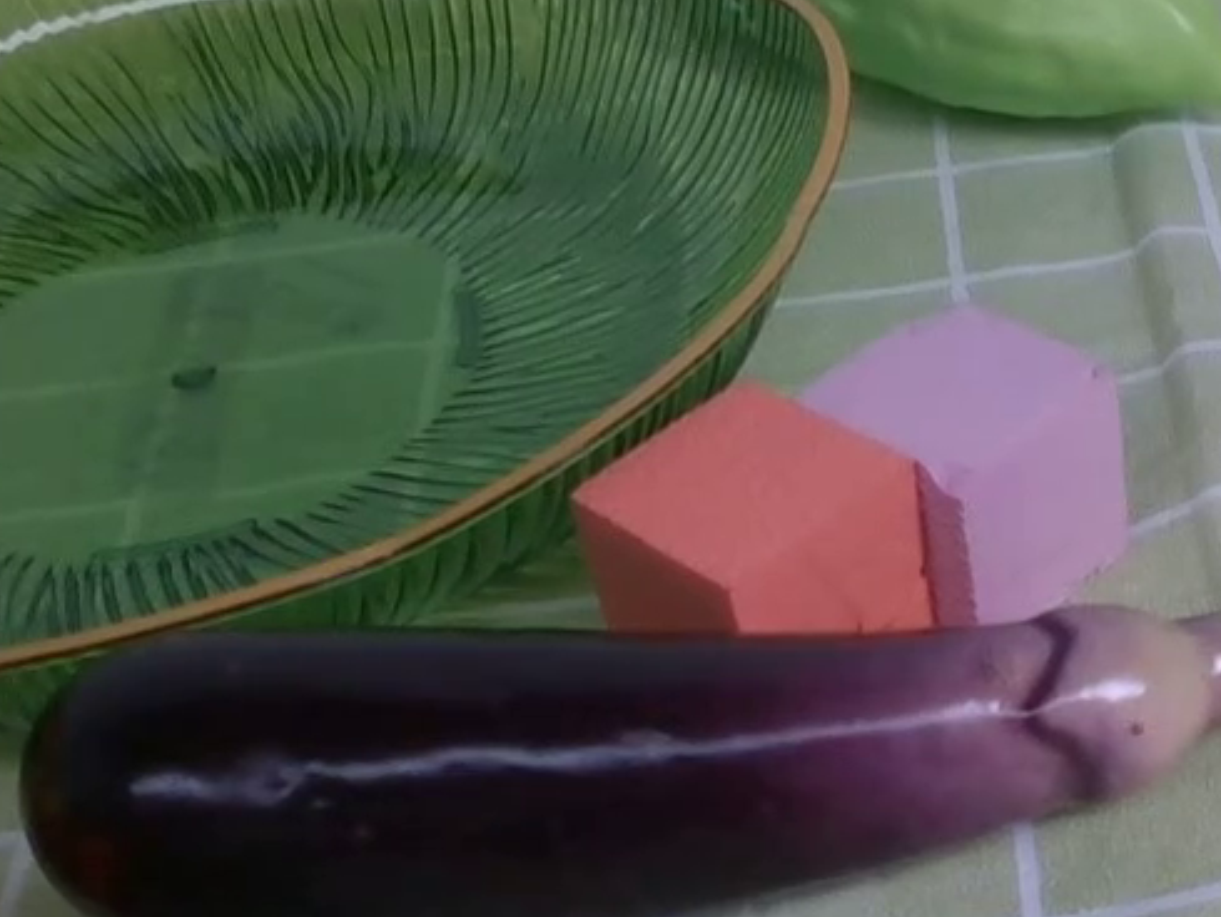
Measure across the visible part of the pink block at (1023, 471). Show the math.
Physical size ≈ 4.7 cm
Edges: (904, 327), (1102, 567)
Size in pixels = √((1102 − 904)² + (567 − 327)²) = 311 px
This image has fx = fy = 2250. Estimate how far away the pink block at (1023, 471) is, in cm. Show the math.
Distance from the camera = focal length × physical size ÷ size in pixels = 2250 × 4.7 ÷ 311 = 34.0 cm
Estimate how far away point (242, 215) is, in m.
0.458
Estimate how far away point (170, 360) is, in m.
0.423
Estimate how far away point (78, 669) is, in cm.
30.1
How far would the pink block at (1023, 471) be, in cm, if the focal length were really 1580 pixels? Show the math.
Distance from the camera = focal length × physical size ÷ size in pixels = 1580 × 4.7 ÷ 311 = 23.9 cm
